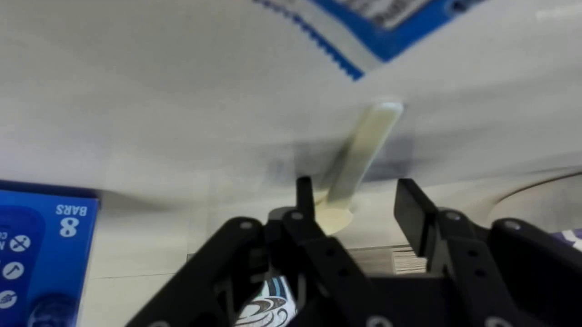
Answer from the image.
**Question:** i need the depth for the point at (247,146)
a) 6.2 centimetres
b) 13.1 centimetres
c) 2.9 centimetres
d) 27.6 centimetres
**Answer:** b

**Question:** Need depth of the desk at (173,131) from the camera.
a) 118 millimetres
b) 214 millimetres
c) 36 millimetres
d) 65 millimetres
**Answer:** a

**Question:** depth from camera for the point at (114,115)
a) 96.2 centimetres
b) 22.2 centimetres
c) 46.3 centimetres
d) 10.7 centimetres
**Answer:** d

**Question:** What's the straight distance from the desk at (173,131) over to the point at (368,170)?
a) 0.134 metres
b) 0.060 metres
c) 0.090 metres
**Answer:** c

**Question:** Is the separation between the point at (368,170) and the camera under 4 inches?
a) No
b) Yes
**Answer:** a

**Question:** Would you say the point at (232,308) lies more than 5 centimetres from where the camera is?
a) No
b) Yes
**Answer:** b

